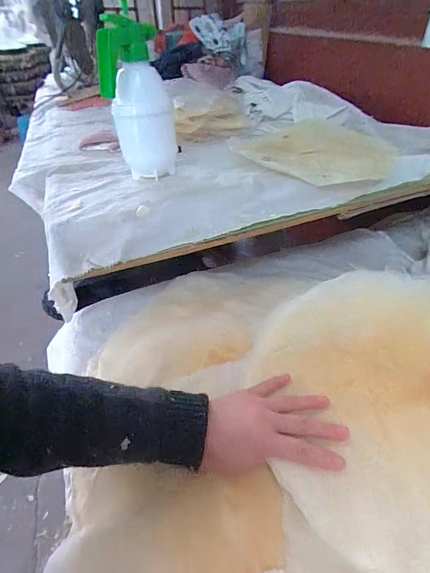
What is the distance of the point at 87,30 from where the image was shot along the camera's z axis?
147.0cm

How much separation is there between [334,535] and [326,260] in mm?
542

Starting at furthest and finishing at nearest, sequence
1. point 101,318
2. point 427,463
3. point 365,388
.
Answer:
1. point 101,318
2. point 365,388
3. point 427,463

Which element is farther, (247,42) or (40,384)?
(247,42)

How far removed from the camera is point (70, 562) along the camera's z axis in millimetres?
326

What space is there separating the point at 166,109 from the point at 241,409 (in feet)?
1.793

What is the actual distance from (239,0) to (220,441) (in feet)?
8.121

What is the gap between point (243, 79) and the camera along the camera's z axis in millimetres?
1292

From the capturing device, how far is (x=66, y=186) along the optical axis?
683 mm

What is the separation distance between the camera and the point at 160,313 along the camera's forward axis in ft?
1.946

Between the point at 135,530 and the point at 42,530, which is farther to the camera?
the point at 42,530

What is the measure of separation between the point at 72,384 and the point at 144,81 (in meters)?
0.526

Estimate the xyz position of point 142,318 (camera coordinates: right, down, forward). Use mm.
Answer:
(-128, 55, 598)

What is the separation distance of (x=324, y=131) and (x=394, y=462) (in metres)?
0.759

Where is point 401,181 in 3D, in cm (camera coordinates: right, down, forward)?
(37.4, -21.2, 66.4)

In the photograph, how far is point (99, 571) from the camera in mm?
316

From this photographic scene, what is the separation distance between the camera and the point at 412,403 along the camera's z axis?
15.00 inches

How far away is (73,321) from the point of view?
2.081ft

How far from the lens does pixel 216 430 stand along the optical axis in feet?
1.121

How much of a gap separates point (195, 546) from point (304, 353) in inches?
9.39

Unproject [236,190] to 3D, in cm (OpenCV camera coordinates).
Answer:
(3.9, -17.3, 60.4)

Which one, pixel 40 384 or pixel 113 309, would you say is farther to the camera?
pixel 113 309

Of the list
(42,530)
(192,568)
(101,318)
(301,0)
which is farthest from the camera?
(301,0)
